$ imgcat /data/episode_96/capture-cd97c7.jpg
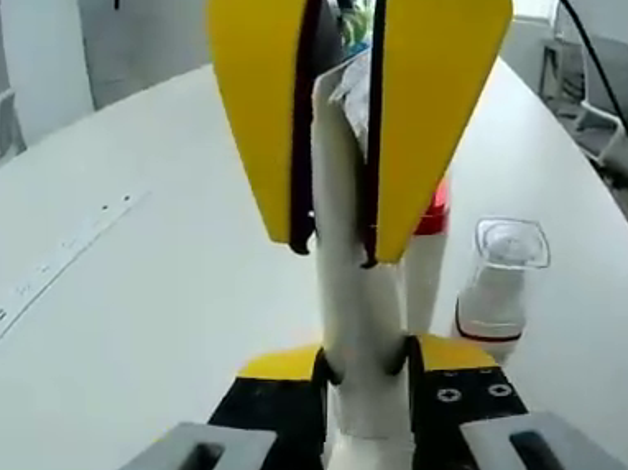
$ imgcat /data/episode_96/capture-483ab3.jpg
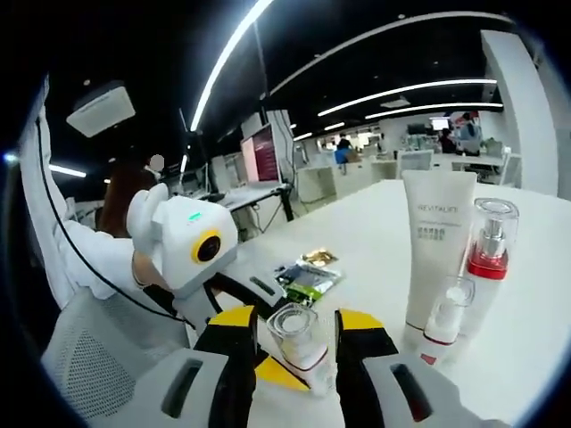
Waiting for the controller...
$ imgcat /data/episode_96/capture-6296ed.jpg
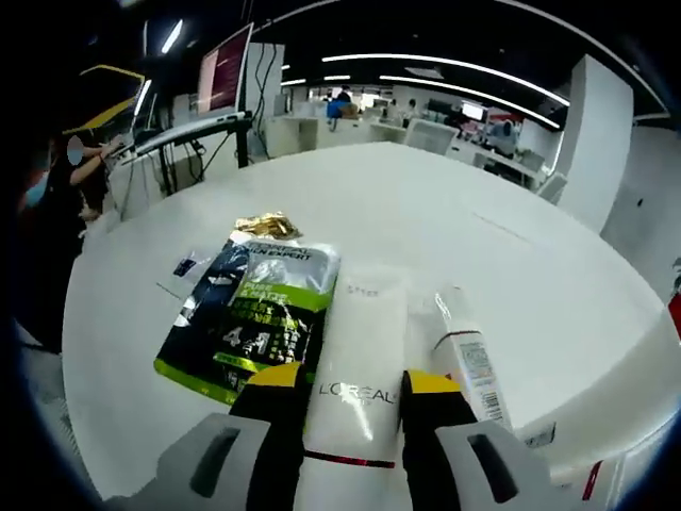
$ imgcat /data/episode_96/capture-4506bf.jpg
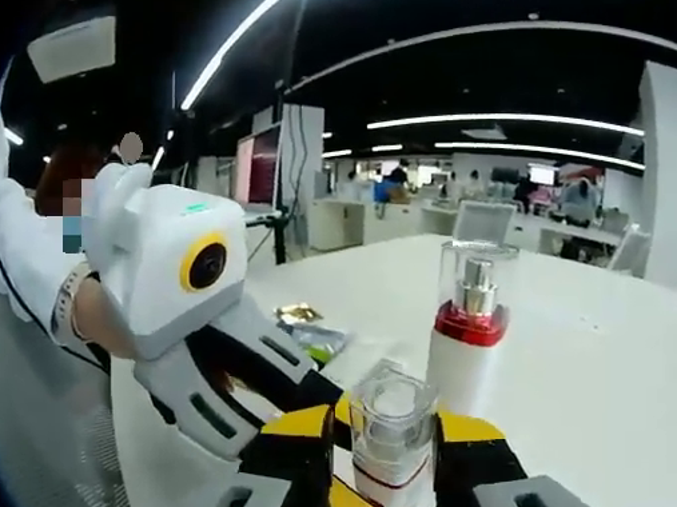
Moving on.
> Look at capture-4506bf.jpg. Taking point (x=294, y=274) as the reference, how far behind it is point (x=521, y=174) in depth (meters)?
about 3.773 m
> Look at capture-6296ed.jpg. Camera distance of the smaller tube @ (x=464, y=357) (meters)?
about 0.108 m
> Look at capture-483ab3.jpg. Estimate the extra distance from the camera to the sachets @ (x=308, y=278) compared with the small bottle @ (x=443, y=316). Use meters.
about 0.258 m
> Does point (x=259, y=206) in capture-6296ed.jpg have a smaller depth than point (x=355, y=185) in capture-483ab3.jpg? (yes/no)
yes
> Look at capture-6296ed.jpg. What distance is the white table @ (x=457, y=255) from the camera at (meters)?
about 0.234 m
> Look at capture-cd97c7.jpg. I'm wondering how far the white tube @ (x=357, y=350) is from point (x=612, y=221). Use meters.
about 0.350 m
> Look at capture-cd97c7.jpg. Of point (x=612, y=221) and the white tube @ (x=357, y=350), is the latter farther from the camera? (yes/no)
no
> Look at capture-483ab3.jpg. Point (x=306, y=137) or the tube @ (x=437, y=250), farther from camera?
point (x=306, y=137)
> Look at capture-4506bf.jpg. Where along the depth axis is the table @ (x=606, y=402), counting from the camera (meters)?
about 0.163 m
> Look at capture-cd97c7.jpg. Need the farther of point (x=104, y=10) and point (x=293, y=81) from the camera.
point (x=104, y=10)
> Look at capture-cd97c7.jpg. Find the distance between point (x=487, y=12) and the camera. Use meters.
about 0.057 m
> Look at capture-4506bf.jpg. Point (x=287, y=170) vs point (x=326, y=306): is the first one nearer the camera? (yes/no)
no
